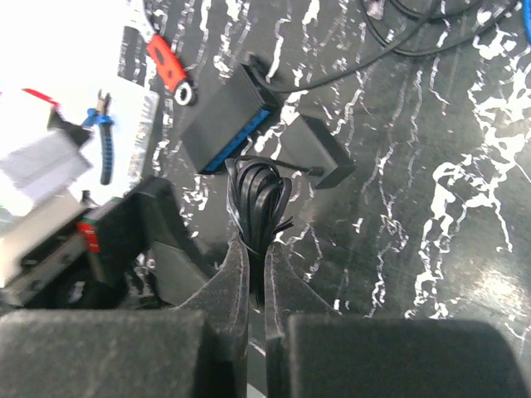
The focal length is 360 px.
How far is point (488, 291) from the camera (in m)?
0.310
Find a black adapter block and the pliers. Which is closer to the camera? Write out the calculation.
Black adapter block: at (313, 148), depth ≈ 24.8 cm
Pliers: at (98, 118), depth ≈ 56.4 cm
Compare the depths: 24.8 < 56.4
Closer to the camera: black adapter block
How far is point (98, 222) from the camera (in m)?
0.198
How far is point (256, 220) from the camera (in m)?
0.128
